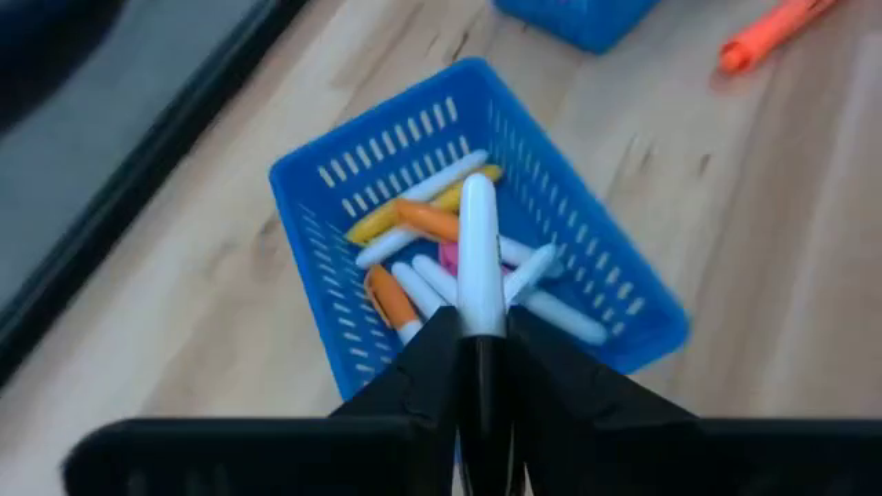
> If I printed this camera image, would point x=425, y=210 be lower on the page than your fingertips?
No.
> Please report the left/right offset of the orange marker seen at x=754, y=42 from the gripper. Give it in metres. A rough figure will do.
Right 0.15 meters.
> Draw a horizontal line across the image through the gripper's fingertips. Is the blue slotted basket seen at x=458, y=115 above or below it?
Above.
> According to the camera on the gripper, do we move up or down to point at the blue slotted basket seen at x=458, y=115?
Up.
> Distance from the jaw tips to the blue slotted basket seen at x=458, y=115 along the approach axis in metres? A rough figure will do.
About 0.14 meters.
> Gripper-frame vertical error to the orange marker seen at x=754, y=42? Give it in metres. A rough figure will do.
Up 0.08 meters.
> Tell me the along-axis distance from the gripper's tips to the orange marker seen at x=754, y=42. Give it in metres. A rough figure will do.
About 0.16 meters.
